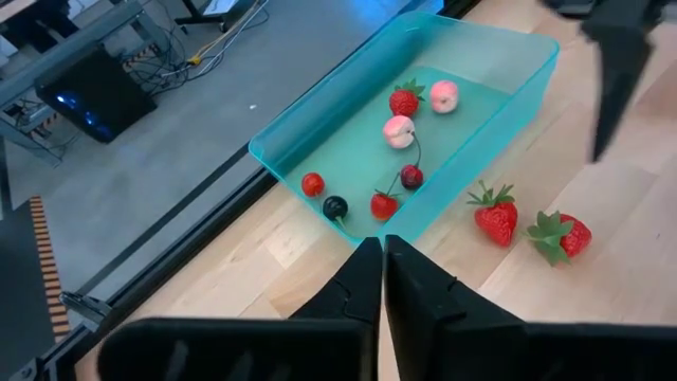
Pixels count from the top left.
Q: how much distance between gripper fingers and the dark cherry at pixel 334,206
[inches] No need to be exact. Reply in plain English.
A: The fingertips are 9 inches from the dark cherry at pixel 334,206.
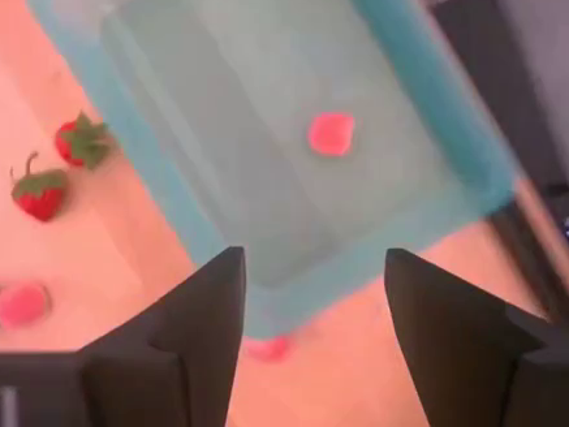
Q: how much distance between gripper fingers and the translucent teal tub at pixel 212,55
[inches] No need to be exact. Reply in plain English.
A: The fingertips are 9 inches from the translucent teal tub at pixel 212,55.
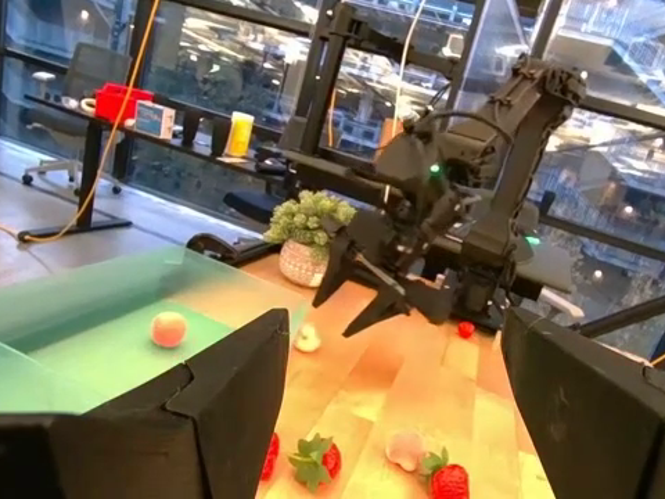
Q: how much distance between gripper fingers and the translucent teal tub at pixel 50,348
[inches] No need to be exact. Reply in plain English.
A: The fingertips are 16 inches from the translucent teal tub at pixel 50,348.
